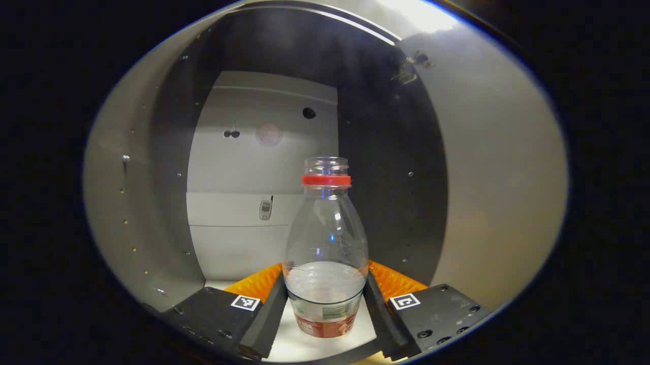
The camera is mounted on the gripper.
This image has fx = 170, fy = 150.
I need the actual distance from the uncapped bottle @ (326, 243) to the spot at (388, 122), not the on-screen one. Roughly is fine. ~263 mm
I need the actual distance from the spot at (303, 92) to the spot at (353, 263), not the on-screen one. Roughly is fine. ~439 mm
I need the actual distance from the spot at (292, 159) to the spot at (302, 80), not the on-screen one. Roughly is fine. ~274 mm
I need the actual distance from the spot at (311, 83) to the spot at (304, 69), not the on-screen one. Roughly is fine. ~63 mm
